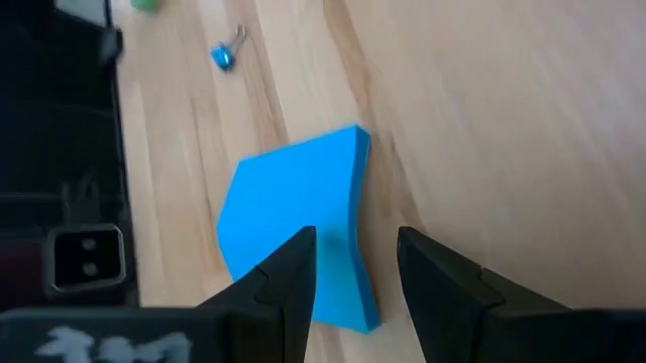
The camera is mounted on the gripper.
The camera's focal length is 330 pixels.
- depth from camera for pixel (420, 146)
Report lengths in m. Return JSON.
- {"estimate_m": 0.109}
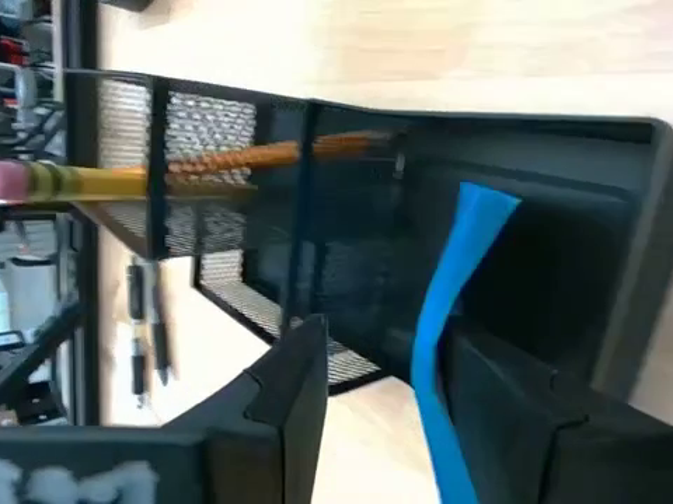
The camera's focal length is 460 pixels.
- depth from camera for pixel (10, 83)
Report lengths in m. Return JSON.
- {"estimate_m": 1.707}
